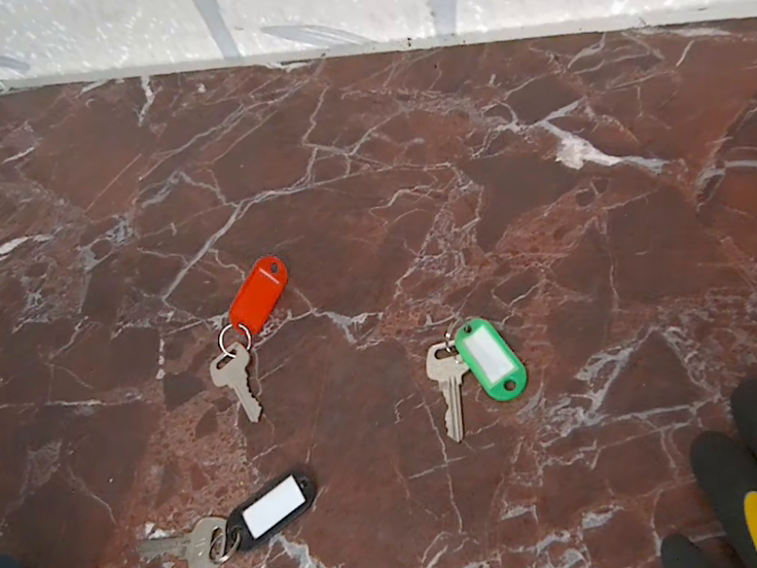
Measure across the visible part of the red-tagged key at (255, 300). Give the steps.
Physical size: about 4.6 cm
Endpoints: (241, 327), (279, 259)
Size in the image = sqrt((279 - 241)^2 + (327 - 259)^2) = 78 px
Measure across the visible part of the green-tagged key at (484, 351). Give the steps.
Physical size: about 4.6 cm
Endpoints: (464, 324), (518, 396)
Size in the image = sqrt((518 - 464)^2 + (396 - 324)^2) = 90 px
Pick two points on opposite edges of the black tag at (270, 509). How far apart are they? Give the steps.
Physical size: about 5.0 cm
Endpoints: (227, 540), (312, 479)
Size in the image = sqrt((312 - 227)^2 + (540 - 479)^2) = 105 px
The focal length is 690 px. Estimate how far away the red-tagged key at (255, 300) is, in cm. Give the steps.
Distance = focal length * physical size / size in the image = 690 * 4.6 / 78 = 40.7 cm
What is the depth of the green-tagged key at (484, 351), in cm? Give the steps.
Distance = focal length * physical size / size in the image = 690 * 4.6 / 90 = 35.3 cm
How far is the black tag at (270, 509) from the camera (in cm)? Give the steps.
Distance = focal length * physical size / size in the image = 690 * 5.0 / 105 = 32.9 cm
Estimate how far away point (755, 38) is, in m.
0.421
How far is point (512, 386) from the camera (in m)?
0.345
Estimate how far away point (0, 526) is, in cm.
39.3
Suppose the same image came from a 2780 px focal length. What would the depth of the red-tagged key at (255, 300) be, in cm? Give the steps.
Distance = focal length * physical size / size in the image = 2780 * 4.6 / 78 = 163.9 cm
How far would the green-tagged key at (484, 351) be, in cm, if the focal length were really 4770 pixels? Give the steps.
Distance = focal length * physical size / size in the image = 4770 * 4.6 / 90 = 243.8 cm
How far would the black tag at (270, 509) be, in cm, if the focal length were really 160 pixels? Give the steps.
Distance = focal length * physical size / size in the image = 160 * 5.0 / 105 = 7.6 cm
